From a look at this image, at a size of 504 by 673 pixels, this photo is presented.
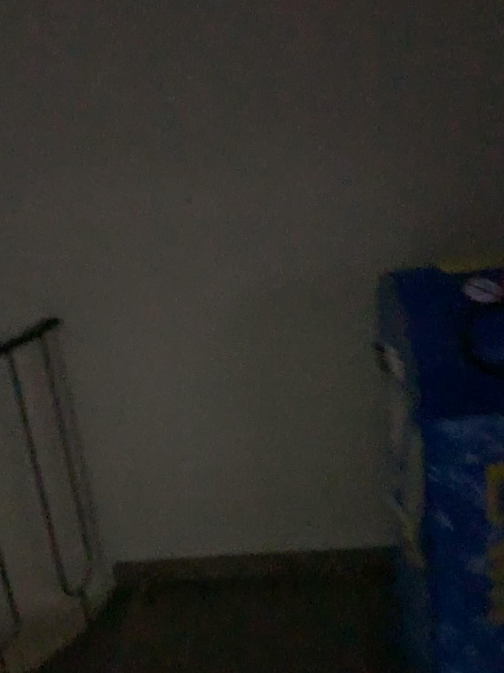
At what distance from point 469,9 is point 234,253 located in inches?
33.4

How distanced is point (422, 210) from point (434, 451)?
0.73m

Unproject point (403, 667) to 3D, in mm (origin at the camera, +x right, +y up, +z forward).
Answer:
(380, -828, 1717)

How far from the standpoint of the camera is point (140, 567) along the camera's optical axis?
221 cm

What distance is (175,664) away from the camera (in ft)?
6.21

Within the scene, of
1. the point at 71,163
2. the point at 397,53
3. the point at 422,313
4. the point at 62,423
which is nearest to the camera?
the point at 422,313

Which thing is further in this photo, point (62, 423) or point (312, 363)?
point (62, 423)

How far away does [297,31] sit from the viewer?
1660 millimetres

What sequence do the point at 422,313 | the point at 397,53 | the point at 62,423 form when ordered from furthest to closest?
the point at 62,423 > the point at 397,53 > the point at 422,313

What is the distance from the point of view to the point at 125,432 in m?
2.07

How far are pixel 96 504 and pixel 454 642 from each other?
117 centimetres

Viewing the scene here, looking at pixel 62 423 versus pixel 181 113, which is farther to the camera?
pixel 62 423

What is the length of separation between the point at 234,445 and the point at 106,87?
3.55ft

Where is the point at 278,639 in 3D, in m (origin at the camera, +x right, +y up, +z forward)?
(0.07, -0.85, 1.93)

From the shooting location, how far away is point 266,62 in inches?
66.4

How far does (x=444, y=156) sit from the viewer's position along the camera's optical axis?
5.69 feet

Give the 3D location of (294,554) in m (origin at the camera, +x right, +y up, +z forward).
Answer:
(0.13, -0.69, 2.16)

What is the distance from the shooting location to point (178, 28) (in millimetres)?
1676

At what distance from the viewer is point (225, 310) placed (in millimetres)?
1915

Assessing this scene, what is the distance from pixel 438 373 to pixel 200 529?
120cm

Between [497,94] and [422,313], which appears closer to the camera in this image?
[422,313]

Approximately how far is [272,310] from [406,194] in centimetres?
48

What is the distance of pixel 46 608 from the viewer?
91.1 inches
